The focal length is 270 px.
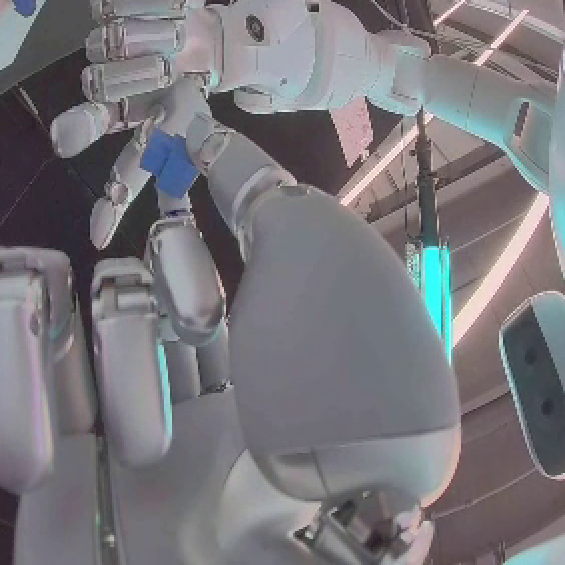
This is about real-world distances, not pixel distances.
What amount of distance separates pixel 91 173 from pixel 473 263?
3102 millimetres

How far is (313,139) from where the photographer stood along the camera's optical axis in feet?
3.457

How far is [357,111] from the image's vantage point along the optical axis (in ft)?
3.550

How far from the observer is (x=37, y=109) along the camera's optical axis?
56.2 cm

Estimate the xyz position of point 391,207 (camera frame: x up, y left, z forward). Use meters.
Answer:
(0.701, -1.355, 3.130)

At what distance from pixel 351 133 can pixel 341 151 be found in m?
0.081

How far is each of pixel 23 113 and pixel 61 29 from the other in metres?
0.594

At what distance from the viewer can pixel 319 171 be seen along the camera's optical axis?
114.6 centimetres

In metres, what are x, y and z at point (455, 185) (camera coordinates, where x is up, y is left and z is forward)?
(0.823, -2.047, 2.725)

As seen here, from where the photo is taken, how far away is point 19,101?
0.495m

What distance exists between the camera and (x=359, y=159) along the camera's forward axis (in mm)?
1221

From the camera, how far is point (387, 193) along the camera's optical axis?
124.24 inches

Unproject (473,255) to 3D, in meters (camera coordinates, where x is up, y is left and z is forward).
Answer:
(0.152, -1.977, 2.421)

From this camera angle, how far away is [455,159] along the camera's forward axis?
9.429 feet

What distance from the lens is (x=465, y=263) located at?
2.462 meters

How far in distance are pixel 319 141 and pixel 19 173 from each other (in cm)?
112.5

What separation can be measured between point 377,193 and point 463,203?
3.430 ft

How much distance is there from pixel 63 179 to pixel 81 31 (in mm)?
534
